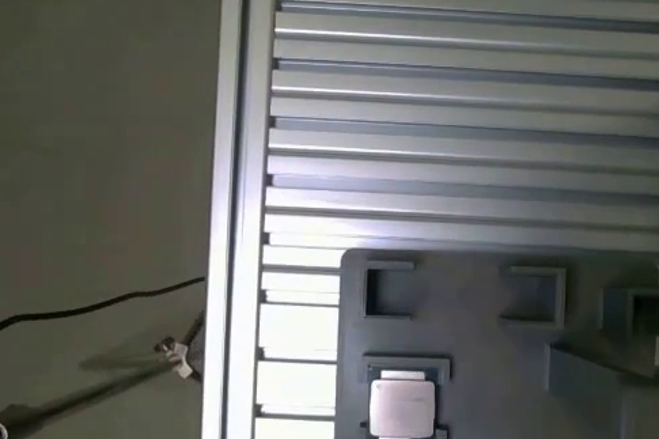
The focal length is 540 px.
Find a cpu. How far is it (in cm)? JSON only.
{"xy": [401, 408], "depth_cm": 35.0}
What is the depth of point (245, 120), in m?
0.370
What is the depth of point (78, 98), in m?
1.200
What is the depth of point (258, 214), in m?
0.367
